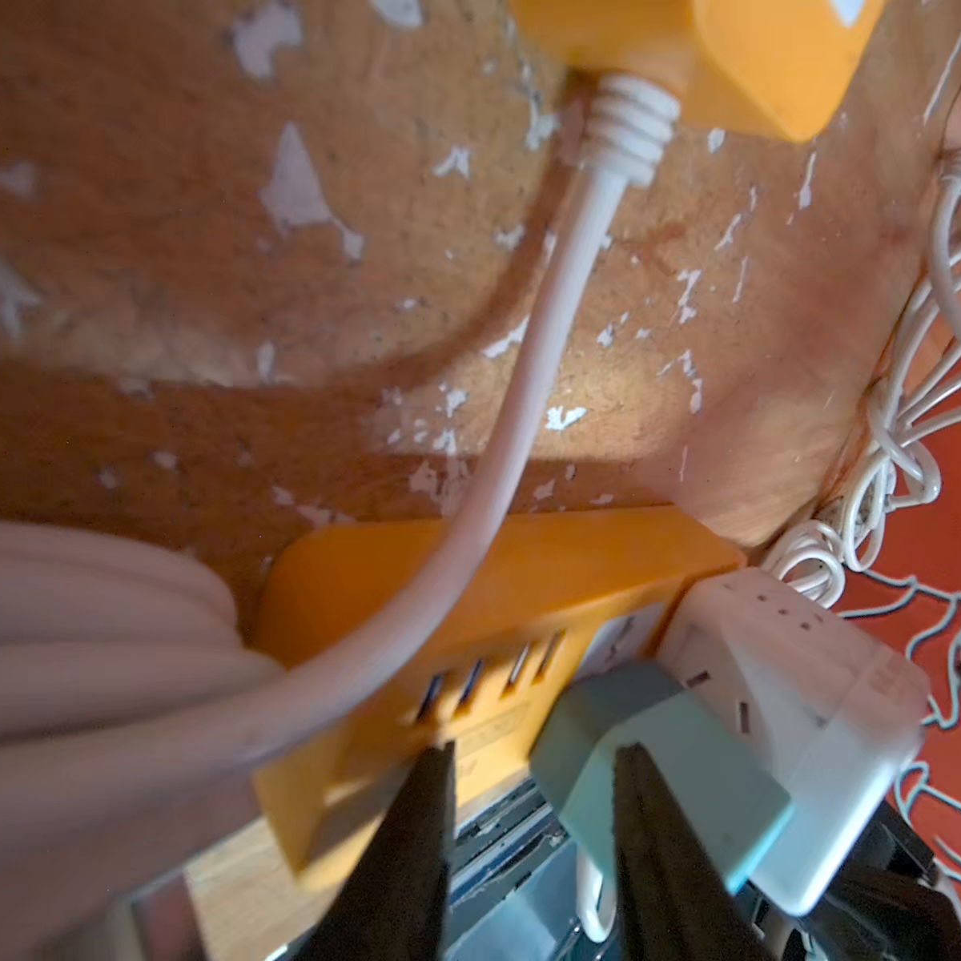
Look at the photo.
Relative to the TCP, is the white adapter block seen at (795, 678) off to the right?
(A) Yes
(B) No
(A) Yes
How far does the hand need to go straight ahead to be even with the white adapter block seen at (795, 678)?
(A) 3.1 cm
(B) 5.3 cm
(A) 3.1 cm
